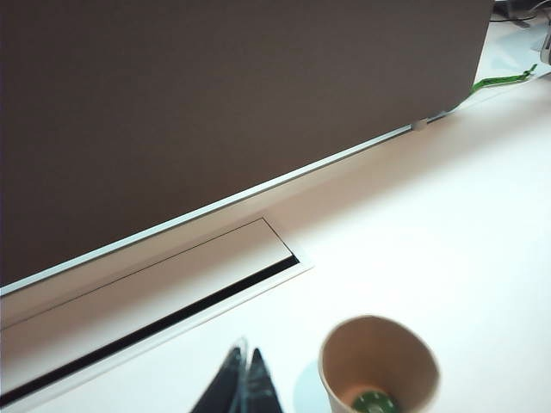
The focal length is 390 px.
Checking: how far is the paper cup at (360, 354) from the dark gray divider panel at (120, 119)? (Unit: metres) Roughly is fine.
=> 0.30 meters
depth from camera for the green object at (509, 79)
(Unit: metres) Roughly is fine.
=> 0.74 meters
